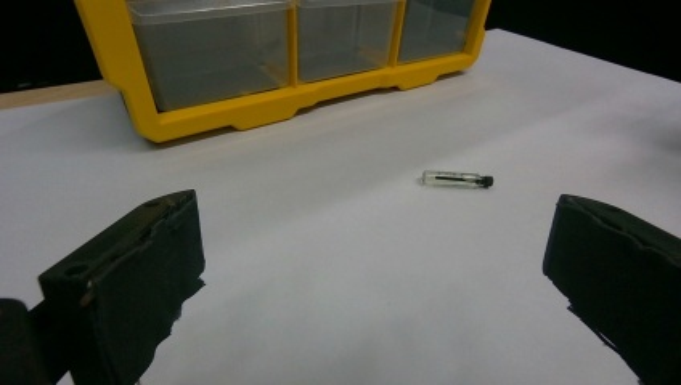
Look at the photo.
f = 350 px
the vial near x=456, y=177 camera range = 25.9 centimetres
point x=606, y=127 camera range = 35.8 centimetres
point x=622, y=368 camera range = 16.3 centimetres
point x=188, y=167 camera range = 25.9 centimetres
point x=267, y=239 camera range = 21.0 centimetres
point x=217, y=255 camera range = 19.8 centimetres
